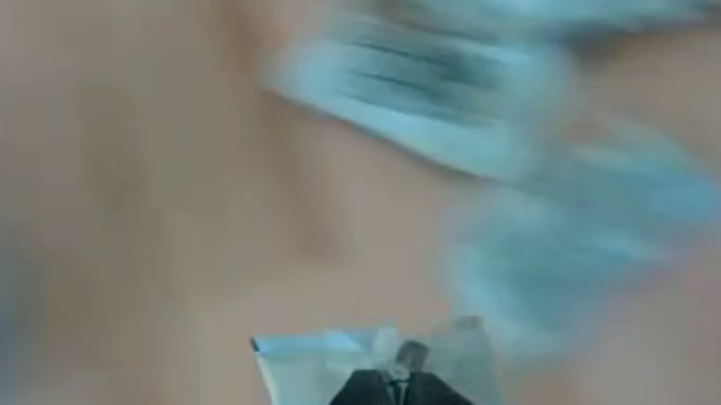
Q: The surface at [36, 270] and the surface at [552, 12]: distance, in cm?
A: Straight line: 12.6 centimeters.
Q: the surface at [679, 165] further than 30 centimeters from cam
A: no
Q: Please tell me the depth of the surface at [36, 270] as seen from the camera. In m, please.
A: Its depth is about 0.164 meters.
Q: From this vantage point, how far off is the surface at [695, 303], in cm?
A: Maybe 13.6 centimeters.
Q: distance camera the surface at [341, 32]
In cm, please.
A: It's about 15.8 centimeters away.
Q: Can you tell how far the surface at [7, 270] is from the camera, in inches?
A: Approximately 6.5 inches.
